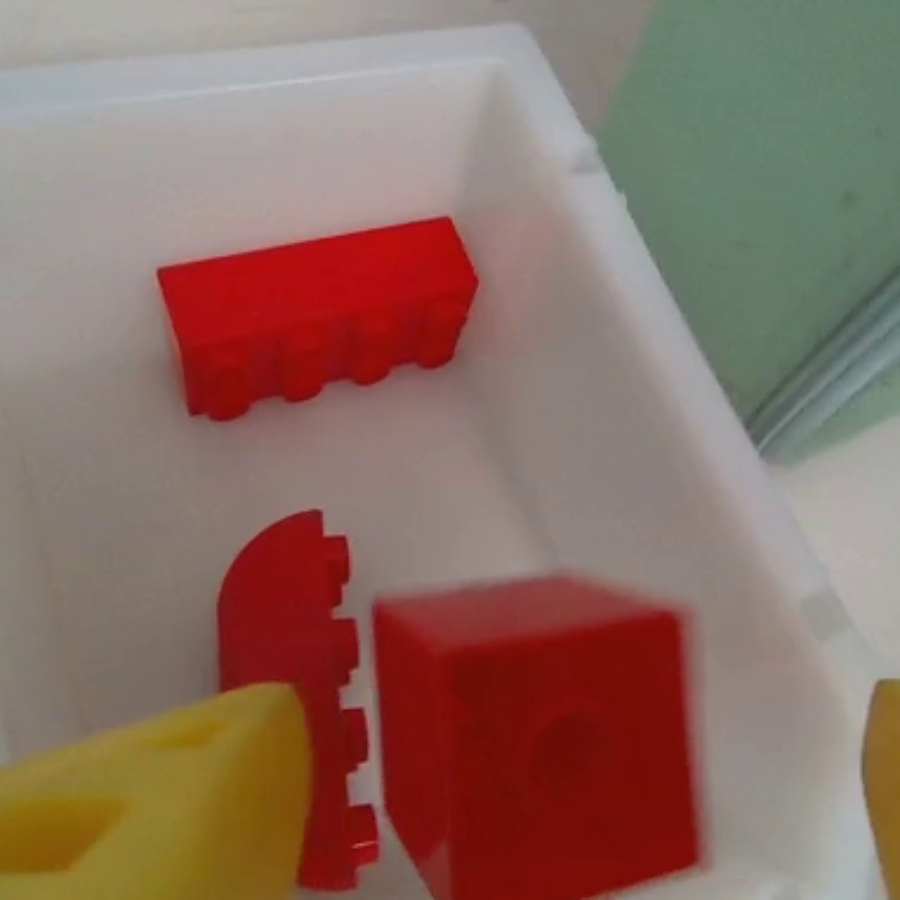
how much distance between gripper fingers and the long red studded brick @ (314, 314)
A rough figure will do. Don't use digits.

one hundred twenty-two millimetres

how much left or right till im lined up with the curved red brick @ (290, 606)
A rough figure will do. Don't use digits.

fifty millimetres to the left

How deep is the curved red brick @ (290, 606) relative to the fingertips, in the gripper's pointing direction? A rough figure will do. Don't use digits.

fifty-seven millimetres

